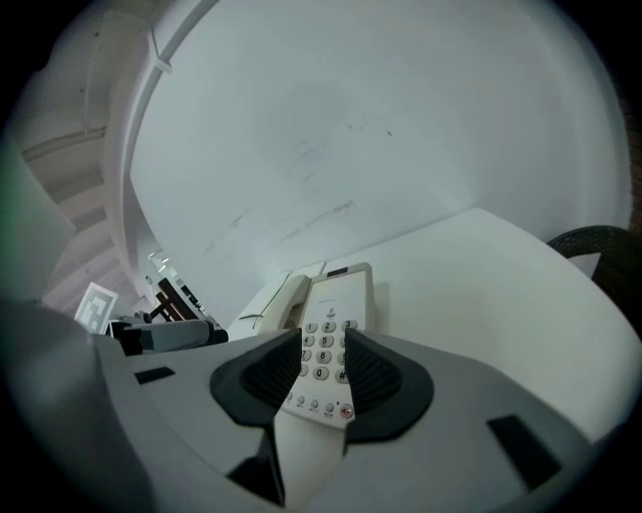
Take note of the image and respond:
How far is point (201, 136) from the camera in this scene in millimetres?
403

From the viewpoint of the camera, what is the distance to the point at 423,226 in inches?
14.53

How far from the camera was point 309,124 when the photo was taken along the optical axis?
12.90 inches

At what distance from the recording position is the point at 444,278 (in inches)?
8.55

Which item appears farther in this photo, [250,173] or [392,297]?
[250,173]

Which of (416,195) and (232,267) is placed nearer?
(416,195)

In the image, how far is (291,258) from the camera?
54.5 centimetres

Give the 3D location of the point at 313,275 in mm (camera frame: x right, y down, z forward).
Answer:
(-29, 61, 458)

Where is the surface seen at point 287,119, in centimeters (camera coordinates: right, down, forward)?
(-9.9, -37.6, 33.2)

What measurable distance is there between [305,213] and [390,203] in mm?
247

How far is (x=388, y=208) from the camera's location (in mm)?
378

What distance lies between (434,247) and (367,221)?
188 mm

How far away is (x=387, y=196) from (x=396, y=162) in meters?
0.090

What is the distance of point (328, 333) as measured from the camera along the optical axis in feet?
0.590

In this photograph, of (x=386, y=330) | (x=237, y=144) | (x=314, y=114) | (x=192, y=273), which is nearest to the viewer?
(x=386, y=330)

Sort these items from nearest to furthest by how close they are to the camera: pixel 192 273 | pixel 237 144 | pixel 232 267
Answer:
pixel 237 144
pixel 232 267
pixel 192 273

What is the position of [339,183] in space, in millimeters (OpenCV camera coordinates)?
(44, -193, 385)

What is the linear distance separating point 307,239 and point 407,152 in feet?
1.244

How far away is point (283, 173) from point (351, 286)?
15.05 inches

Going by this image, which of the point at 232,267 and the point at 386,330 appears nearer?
the point at 386,330

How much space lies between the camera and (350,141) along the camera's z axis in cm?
32.7

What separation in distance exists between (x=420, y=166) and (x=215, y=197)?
2.339ft

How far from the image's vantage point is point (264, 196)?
462 millimetres
